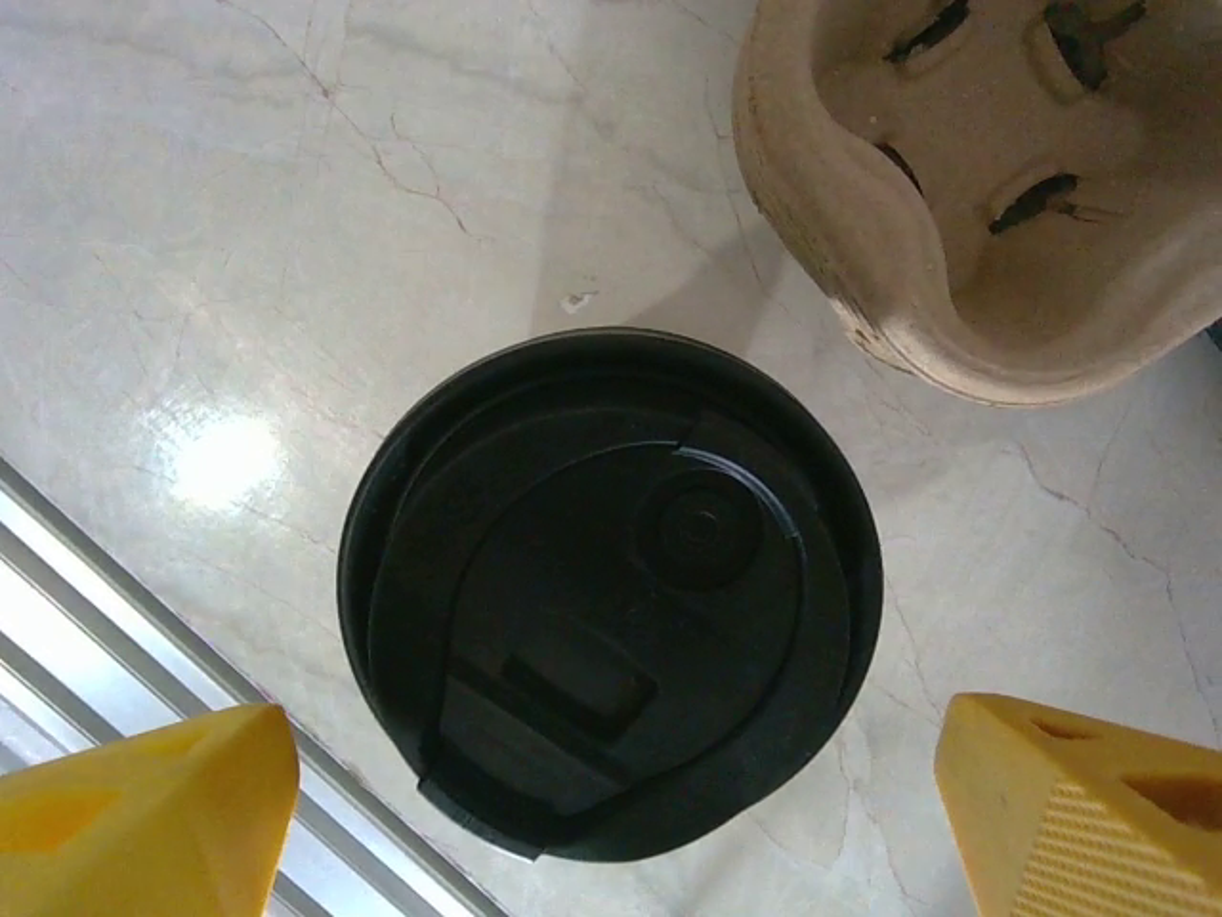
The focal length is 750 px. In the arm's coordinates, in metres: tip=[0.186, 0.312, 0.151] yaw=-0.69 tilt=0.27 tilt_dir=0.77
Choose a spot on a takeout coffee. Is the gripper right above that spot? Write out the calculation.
Takeout coffee: pixel (611, 593)
Going straight down, the gripper lands at: (609, 674)
Offset right in the picture ~ 0.001 m
Offset up in the picture ~ 0.013 m
Picture right, in the arm's axes = (cos(yaw), sin(yaw)) = (cos(-0.69), sin(-0.69)) = (0.771, -0.637)
Picture up, in the arm's axes = (-sin(yaw), cos(yaw)) = (0.637, 0.771)
Move = offset right * picture right + offset up * picture up = 0.001 * (0.771, -0.637) + 0.013 * (0.637, 0.771) = (0.009, 0.009) m
New position = tip + move = (0.186, 0.312) + (0.009, 0.009) = (0.195, 0.321) m
Distance to move = sqrt(0.009**2 + 0.009**2) = 0.013 m
Lined up (within 0.02 m)? 0.013 < 0.02, so yes
